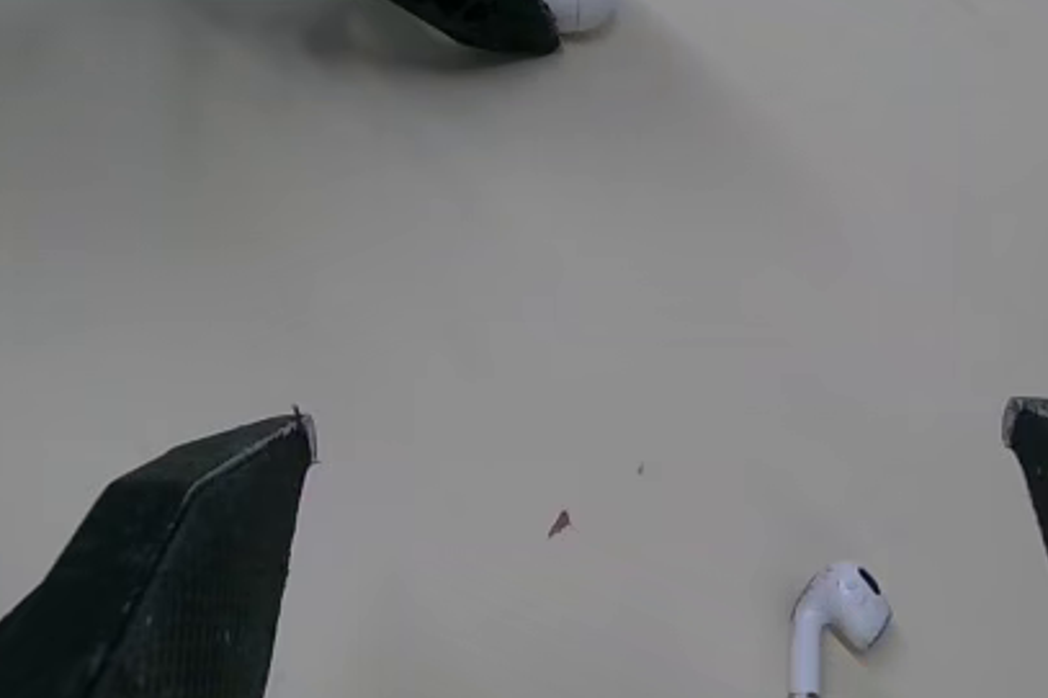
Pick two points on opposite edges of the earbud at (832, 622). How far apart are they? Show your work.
Physical span: about 2.7 cm
Opposite edges: (788, 674), (872, 577)
Span in the image = sqrt((872 - 788)^2 + (674 - 577)^2) = 128 px
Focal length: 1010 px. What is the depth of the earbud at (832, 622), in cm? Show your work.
Depth = focal length * physical span / span in the image = 1010 * 2.7 / 128 = 21.3 cm
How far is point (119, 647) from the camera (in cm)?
6.3
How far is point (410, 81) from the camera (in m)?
0.31
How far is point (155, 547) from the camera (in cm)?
7.0
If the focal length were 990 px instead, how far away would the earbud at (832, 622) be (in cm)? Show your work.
Depth = focal length * physical span / span in the image = 990 * 2.7 / 128 = 20.9 cm
